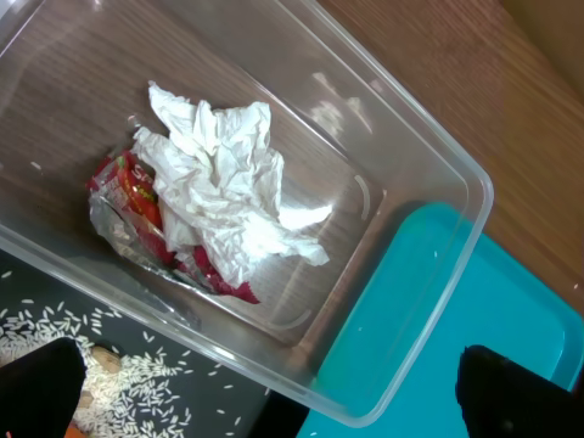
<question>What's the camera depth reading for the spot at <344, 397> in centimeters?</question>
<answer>26.3 centimeters</answer>
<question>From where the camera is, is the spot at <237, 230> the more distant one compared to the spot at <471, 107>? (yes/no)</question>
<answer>No</answer>
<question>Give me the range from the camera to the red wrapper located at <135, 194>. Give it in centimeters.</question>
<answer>24.7 centimeters</answer>
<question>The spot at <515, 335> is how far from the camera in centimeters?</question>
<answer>44.3 centimeters</answer>
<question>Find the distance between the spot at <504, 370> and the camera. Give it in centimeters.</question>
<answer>8.1 centimeters</answer>
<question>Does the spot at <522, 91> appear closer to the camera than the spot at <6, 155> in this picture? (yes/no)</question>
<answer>No</answer>
